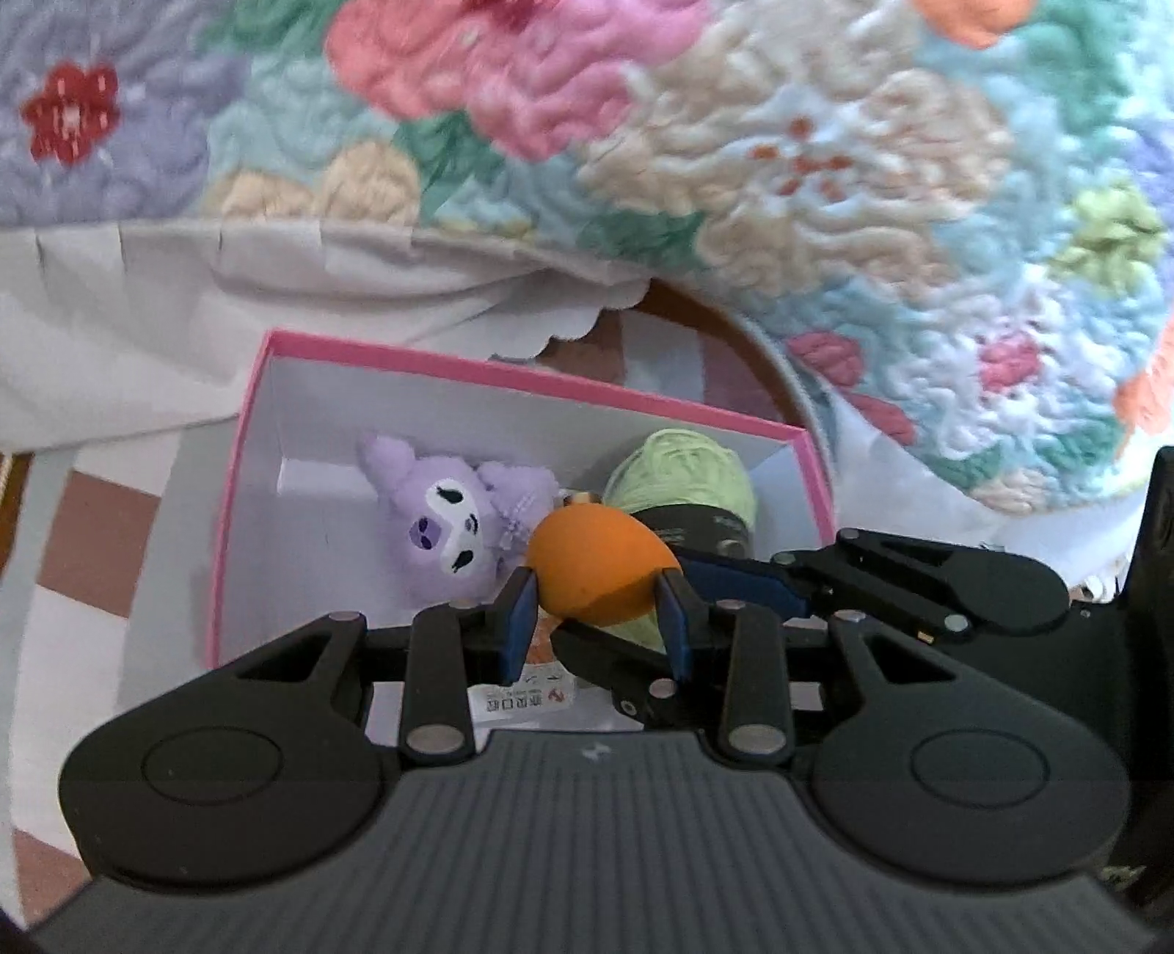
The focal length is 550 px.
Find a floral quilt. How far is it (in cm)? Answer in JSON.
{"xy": [931, 194], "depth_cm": 15.8}
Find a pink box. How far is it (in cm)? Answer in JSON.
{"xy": [299, 548], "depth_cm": 24.5}
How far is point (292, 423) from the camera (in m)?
0.231
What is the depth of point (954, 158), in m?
0.142
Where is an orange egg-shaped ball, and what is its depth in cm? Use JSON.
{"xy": [596, 561], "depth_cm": 14.1}
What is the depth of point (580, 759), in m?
0.060
